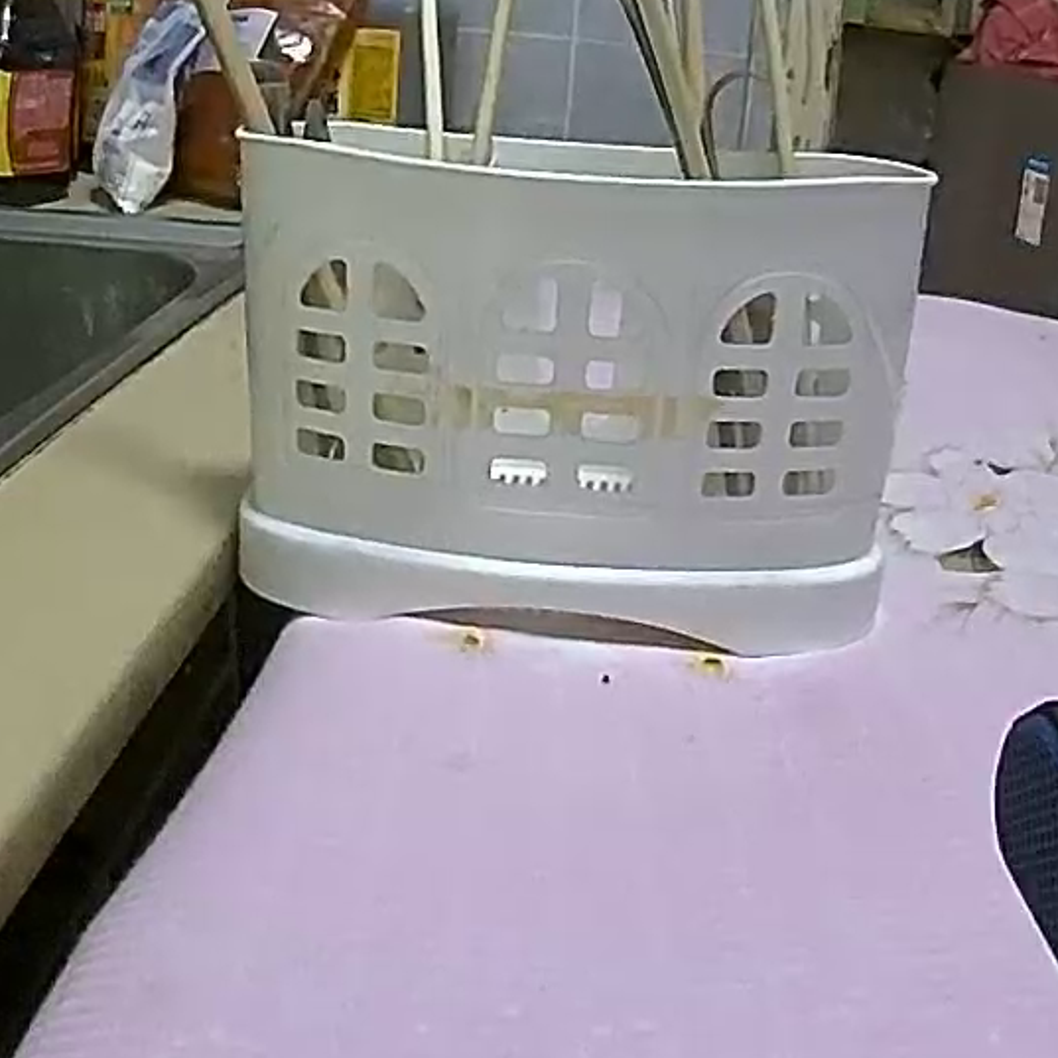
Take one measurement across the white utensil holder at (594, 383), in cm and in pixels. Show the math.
Real size ≈ 17.4 cm
Edges: (251, 370), (898, 409)
Apparent size = √((898 − 251)² + (409 − 370)²) = 648 px
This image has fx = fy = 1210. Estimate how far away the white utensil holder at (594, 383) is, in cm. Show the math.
Distance from the camera = focal length × real size ÷ apparent size = 1210 × 17.4 ÷ 648 = 32.5 cm
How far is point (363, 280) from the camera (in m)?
0.303
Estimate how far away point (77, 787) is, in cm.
25.0
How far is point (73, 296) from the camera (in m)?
0.700
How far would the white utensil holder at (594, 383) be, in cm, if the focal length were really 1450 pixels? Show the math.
Distance from the camera = focal length × real size ÷ apparent size = 1450 × 17.4 ÷ 648 = 38.9 cm
